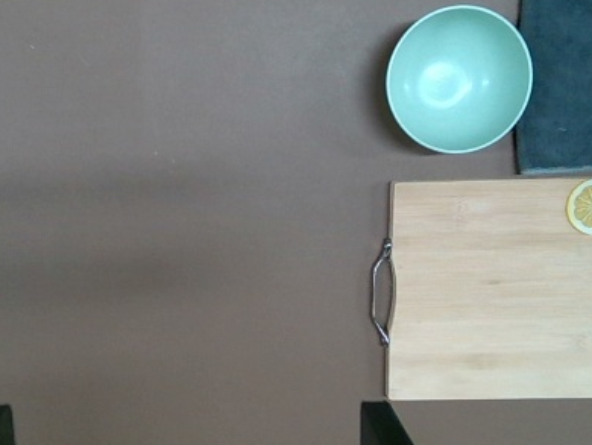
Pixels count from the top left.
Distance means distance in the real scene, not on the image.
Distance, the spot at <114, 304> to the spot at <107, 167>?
6 in or so.
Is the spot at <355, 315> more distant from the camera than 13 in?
Yes.
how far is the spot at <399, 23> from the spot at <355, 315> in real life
Around 12 in.
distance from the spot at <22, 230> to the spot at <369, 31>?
Roughly 16 in.
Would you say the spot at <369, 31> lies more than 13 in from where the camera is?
Yes.
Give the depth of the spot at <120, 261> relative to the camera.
The camera is 24 in from the spot at <120, 261>.
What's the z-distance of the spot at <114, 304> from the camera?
Close to 24 in.
